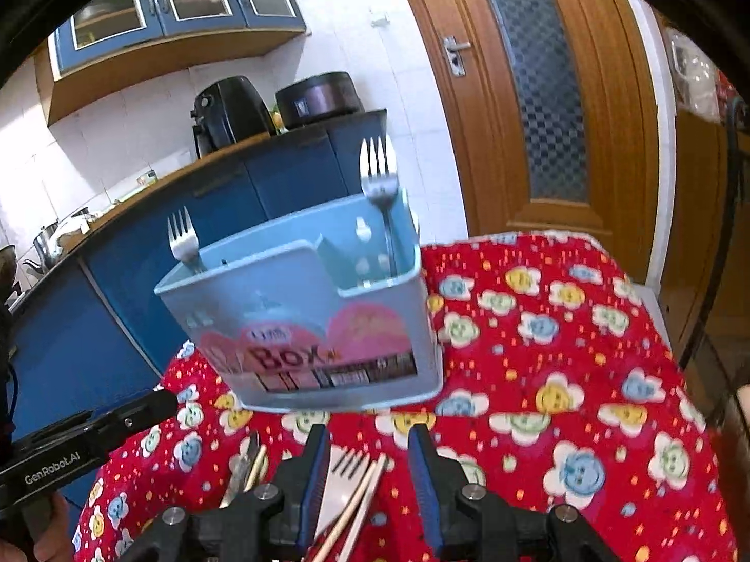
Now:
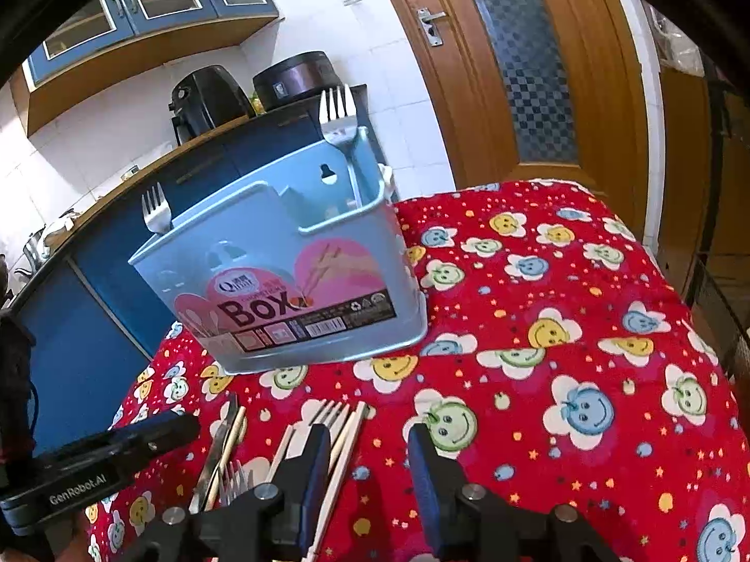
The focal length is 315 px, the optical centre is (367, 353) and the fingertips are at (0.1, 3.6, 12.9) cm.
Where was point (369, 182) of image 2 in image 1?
[405, 247]
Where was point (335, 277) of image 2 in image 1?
[366, 337]
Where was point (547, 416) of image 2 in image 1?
[547, 478]
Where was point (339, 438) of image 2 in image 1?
[361, 487]
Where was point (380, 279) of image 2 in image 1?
[407, 342]
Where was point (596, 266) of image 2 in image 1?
[603, 331]
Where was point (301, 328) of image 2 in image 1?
[326, 376]
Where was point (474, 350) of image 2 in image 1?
[486, 412]
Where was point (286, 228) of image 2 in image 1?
[325, 289]
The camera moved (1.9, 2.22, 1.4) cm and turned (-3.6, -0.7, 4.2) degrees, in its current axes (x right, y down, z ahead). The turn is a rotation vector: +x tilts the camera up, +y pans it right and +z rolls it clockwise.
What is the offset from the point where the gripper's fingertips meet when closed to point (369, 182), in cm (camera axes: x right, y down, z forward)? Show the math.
Same point in image 1: (405, 247)
Lens distortion: too large to triangulate
Estimated depth ~ 17.6 cm
Right of the camera ~ 0.1 cm
Down from the camera ~ -10.7 cm
From the fingertips = (right, down, depth) - fingertips = (0.1, -10.7, 17.6) - (0.1, 3.6, 12.9) = (0.0, -14.3, 4.7) cm
Would the fingertips close on that exact spot? no
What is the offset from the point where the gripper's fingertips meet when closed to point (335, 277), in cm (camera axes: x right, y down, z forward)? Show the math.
Same point in image 1: (366, 337)
Lens distortion: small
Without the rotation = (366, 337) rotated by (3.6, 0.7, -4.2) degrees = (368, 317)
Disparity in y = 317 - 277 = 40 px
Pixels from centre = 317 - 353 = -36 px
Depth = (focal length * move down - pixels from centre * move ahead) / disparity = (315 * 2.22 - (-36) * 1.4) / 40 = (699.3 - (-50.4)) / 40 = 749.7 / 40 = 18.7 cm
Right of the camera ~ -2.0 cm
Down from the camera ~ -4.7 cm
From the fingertips = (right, down, depth) - fingertips = (-2.0, -4.7, 18.7) - (0.1, 3.6, 12.9) = (-2.1, -8.3, 5.8) cm
Would the fingertips close on that exact spot? no
